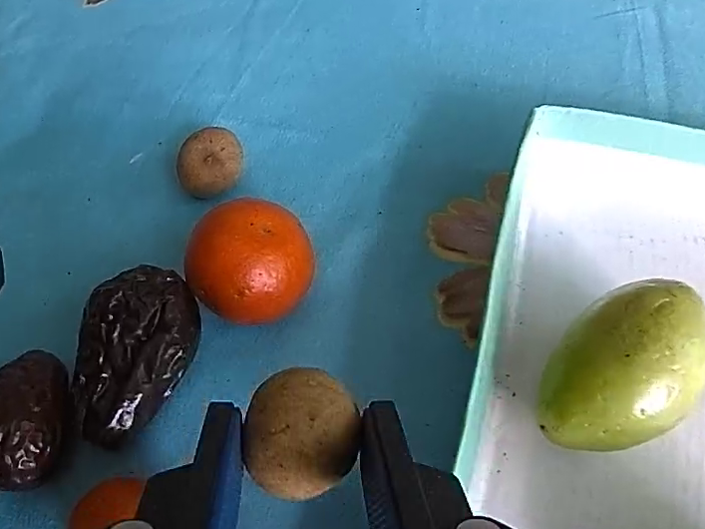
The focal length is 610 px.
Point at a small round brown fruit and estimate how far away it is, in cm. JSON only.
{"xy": [299, 434], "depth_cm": 11.4}
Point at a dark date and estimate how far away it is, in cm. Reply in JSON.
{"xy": [139, 322], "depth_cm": 16.6}
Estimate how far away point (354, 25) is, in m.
0.272
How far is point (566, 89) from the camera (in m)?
0.228
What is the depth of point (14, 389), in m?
0.161
